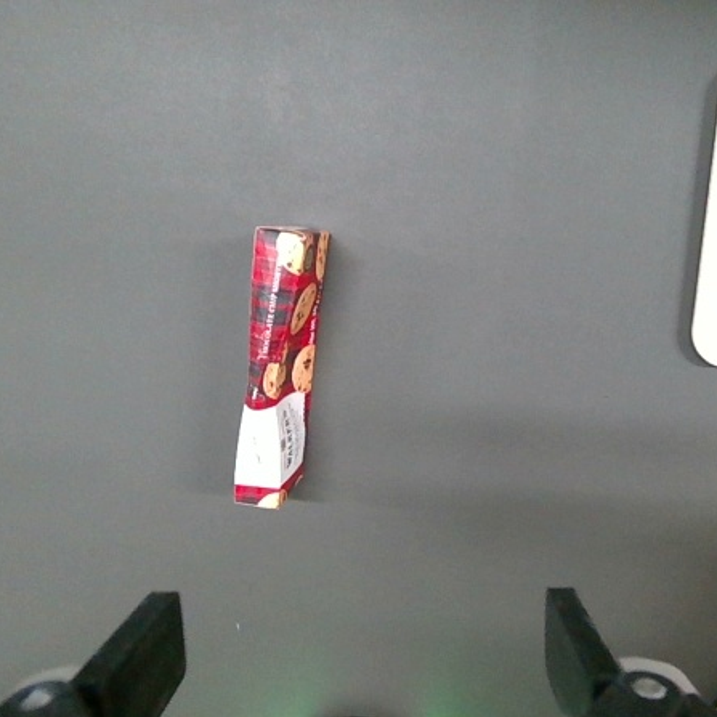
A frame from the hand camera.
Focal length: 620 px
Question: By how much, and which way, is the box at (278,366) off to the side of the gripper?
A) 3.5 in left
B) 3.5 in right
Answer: A

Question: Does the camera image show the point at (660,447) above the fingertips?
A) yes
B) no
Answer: A

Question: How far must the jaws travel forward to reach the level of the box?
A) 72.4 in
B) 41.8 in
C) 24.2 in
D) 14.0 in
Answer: D

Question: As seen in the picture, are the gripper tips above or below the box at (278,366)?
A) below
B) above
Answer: A

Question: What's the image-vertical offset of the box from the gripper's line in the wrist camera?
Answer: 0.6 in up.

